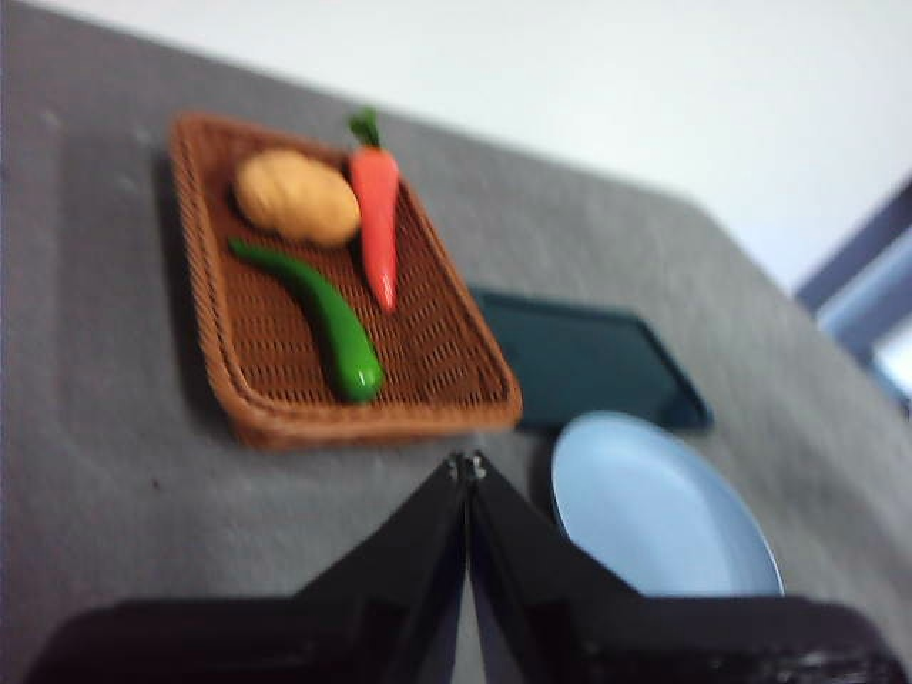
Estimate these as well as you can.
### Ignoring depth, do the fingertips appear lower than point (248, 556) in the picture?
no

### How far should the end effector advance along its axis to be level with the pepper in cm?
29.4 centimetres

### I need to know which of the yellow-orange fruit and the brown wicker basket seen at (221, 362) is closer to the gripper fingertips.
the brown wicker basket

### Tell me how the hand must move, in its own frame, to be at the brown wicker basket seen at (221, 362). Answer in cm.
12.2 centimetres left, 5.0 centimetres down, 18.4 centimetres forward

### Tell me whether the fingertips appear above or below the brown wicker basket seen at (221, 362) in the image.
below

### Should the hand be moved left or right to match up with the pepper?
left

